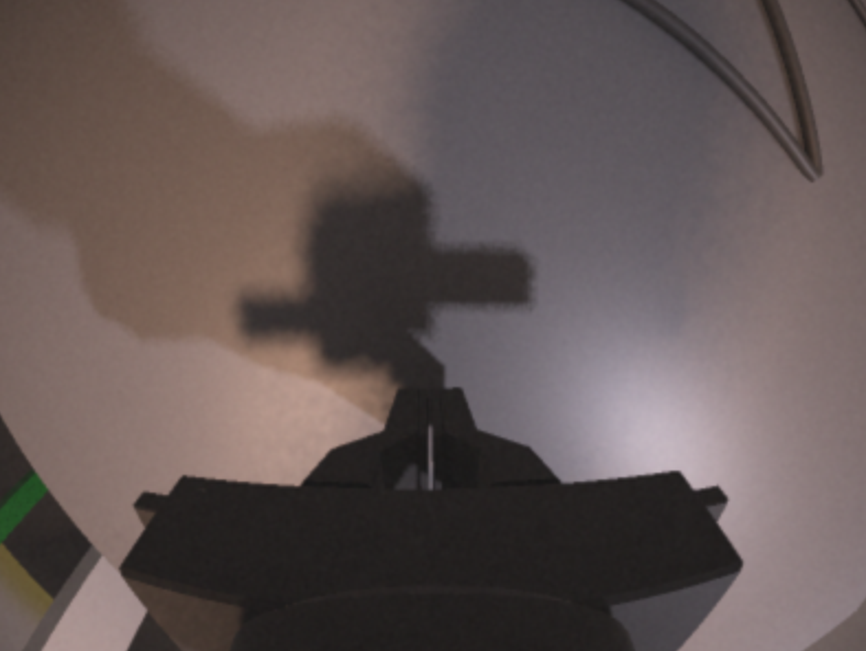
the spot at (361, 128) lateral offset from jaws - Left by 17 mm
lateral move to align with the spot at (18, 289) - Left by 167 mm
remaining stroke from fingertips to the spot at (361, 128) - 6 mm
